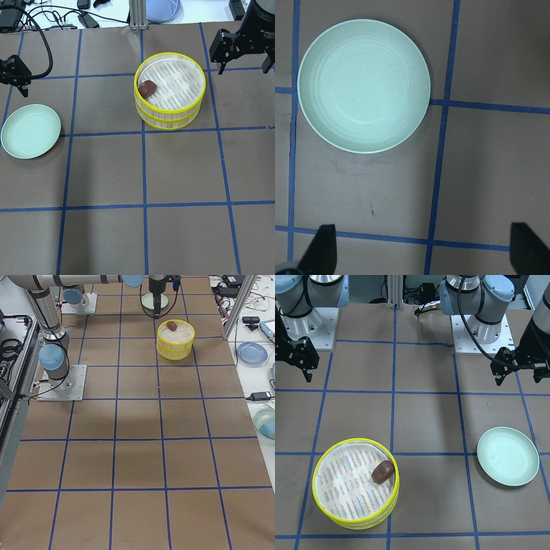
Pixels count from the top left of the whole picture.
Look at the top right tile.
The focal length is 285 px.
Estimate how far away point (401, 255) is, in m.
0.498
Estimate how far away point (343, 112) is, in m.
0.456
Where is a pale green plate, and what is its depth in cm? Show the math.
Location: (364, 85)
Edges: (364, 19), (364, 153)
Size in pixels = 153 - 19 = 134 px
True size ≈ 20.1 cm
Depth = focal length × true size / size in pixels = 285 × 20.1 / 134 = 42.8 cm
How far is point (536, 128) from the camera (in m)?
0.456
